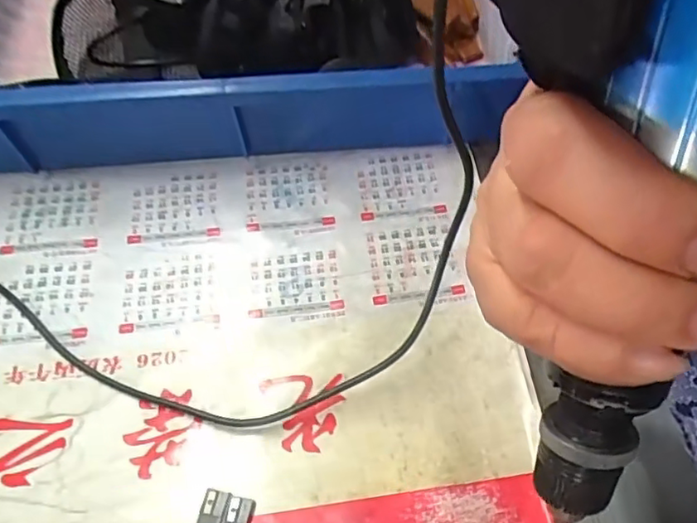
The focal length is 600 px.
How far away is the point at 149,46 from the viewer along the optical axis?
0.54 meters

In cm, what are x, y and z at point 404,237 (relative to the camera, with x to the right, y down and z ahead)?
(4.3, -1.5, 43.1)

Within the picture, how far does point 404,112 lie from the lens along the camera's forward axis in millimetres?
439

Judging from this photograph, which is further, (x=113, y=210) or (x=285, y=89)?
(x=113, y=210)

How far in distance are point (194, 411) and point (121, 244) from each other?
14.5 centimetres

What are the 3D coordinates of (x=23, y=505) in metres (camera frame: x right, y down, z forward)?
(-0.176, 0.136, 0.341)

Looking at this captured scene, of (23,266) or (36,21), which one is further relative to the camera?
(36,21)

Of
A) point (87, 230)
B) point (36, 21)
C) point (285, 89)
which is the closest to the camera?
point (285, 89)

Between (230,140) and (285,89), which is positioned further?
(230,140)

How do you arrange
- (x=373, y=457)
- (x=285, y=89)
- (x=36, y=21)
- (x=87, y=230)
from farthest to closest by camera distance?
(x=36, y=21) → (x=87, y=230) → (x=285, y=89) → (x=373, y=457)

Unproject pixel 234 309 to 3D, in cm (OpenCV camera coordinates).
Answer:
(-7.2, 3.4, 40.5)

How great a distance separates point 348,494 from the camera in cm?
32.8

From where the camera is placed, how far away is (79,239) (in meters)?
0.45

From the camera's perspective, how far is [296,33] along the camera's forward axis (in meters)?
0.47

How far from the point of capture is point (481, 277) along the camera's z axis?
0.16 m

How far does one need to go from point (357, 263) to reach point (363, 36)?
194mm

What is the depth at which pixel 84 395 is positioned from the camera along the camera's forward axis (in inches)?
14.90

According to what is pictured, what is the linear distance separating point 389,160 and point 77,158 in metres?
0.22

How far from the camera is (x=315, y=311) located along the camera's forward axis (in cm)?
40.2

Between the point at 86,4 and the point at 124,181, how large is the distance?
0.634ft

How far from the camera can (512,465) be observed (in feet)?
1.08

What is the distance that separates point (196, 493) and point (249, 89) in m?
0.25

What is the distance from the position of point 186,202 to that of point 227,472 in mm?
208
